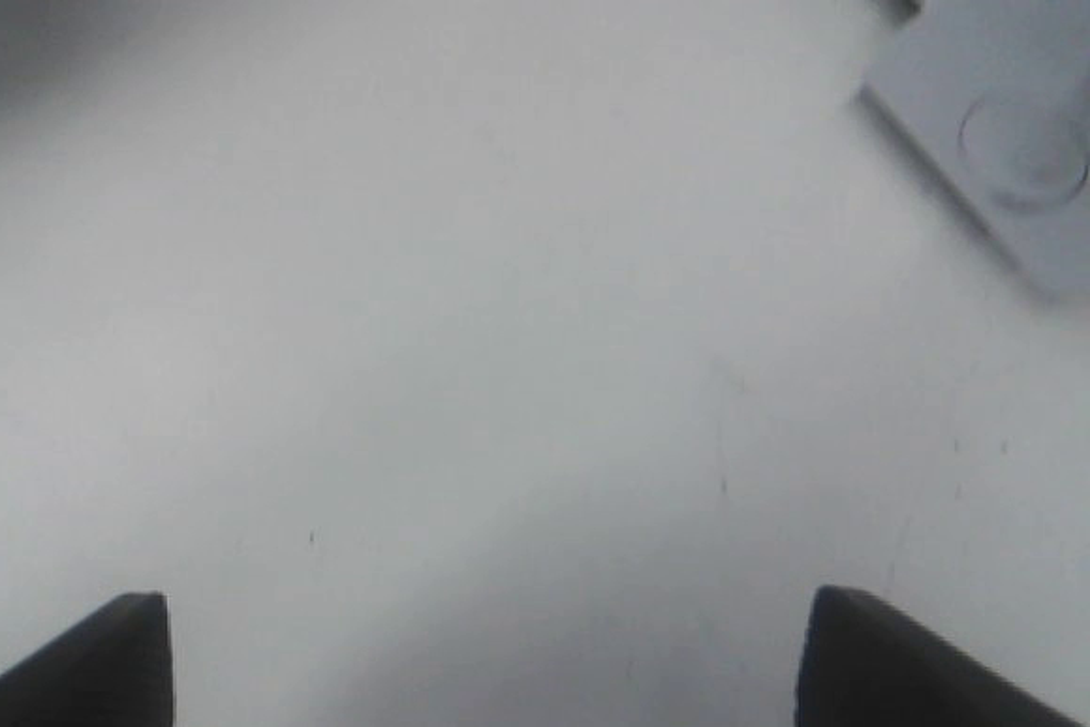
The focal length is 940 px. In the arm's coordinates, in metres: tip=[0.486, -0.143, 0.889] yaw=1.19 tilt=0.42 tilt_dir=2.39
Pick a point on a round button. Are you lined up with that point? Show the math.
Round button: pixel (1025, 149)
Where the gripper would land: (394, 539)
Error right in the picture ≈ 0.169 m
Error up in the picture ≈ 0.108 m
Picture right, in the arm's axes = (cos(yaw), sin(yaw)) = (cos(1.19), sin(1.19)) = (0.372, 0.928)
Picture up, in the arm's axes = (-sin(yaw), cos(yaw)) = (-0.928, 0.372)
Move = error right × picture right + error up × picture up = 0.169 × (0.372, 0.928) + 0.108 × (-0.928, 0.372) = (-0.037, 0.197) m
Goal = tip + move = (0.486, -0.143) + (-0.037, 0.197) = (0.449, 0.054) m
Length of the move = √((-0.037)² + 0.197²) = 0.200 m
Lined up (within 0.02 m)? 0.200 ≥ 0.02, so no
